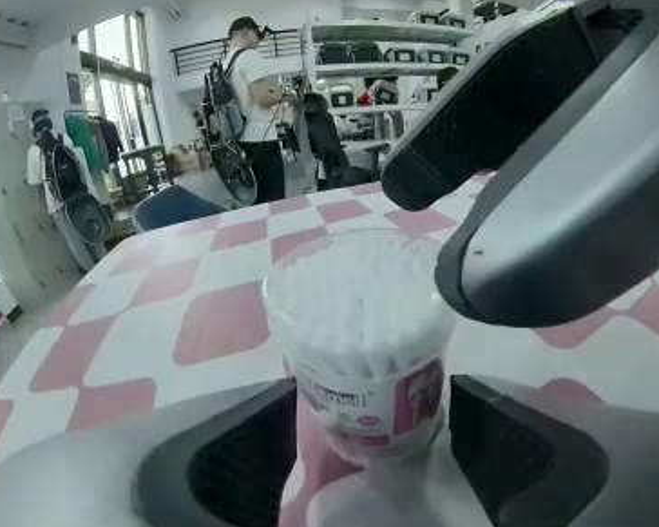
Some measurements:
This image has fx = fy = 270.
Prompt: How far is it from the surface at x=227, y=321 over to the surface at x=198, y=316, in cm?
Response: 3 cm.

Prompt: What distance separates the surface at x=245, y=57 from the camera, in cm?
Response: 140 cm.

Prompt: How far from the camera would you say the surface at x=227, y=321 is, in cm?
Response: 19 cm.

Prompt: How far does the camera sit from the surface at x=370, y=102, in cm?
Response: 261 cm.

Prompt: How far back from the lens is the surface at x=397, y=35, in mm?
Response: 2408 mm.

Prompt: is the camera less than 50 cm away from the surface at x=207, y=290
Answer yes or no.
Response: Yes.

